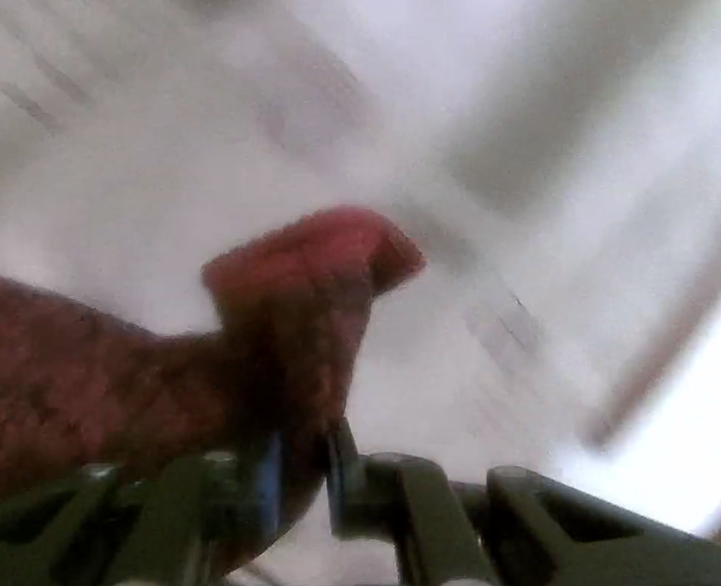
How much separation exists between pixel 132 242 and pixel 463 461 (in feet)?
1.22

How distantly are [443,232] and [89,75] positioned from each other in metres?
0.25

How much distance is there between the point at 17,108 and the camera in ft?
0.74

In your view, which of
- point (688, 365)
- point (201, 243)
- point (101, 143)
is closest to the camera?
point (101, 143)

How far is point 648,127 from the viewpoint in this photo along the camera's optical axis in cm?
41.4

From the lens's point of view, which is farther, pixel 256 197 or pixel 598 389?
pixel 598 389

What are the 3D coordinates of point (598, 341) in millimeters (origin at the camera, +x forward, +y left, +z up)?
(544, -248, -50)

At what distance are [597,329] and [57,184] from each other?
502 mm

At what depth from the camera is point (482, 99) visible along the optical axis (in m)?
0.40

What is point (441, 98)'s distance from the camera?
1.301 ft

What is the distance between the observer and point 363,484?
93mm

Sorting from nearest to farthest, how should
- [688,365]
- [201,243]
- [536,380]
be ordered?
[201,243], [536,380], [688,365]

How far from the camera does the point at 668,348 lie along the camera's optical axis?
0.60m

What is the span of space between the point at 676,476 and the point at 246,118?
0.77 m

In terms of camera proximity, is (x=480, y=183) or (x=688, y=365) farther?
(x=688, y=365)

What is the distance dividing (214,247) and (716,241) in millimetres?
573

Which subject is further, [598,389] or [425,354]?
[598,389]

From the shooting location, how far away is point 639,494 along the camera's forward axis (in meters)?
0.70

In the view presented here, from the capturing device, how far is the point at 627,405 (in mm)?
601

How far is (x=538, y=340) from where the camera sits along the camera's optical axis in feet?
1.33

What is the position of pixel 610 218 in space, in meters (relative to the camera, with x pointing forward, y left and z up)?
(0.410, -0.199, 0.058)

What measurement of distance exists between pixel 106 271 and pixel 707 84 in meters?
0.58

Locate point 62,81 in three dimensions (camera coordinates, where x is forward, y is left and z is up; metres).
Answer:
(0.238, 0.147, 0.107)
